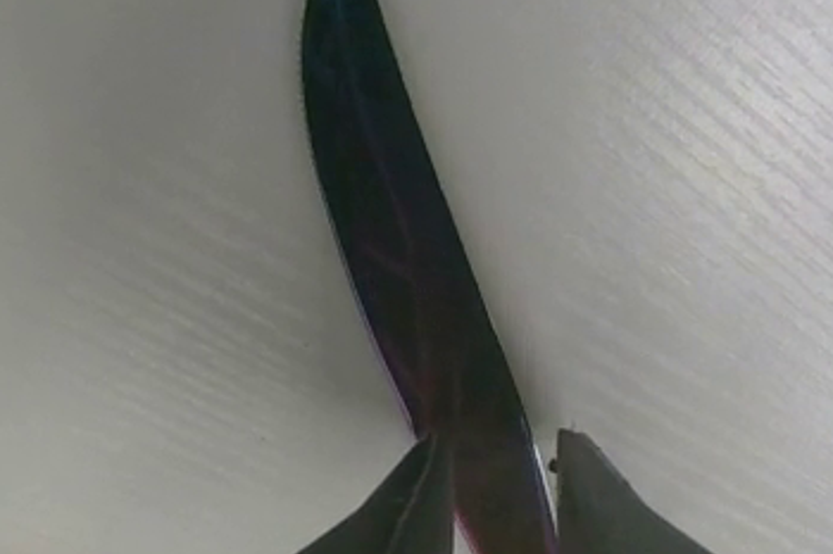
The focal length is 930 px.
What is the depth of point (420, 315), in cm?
13.8
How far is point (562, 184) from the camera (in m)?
0.13
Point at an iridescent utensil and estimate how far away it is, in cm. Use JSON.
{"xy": [393, 224], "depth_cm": 13.0}
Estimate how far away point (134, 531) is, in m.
0.17
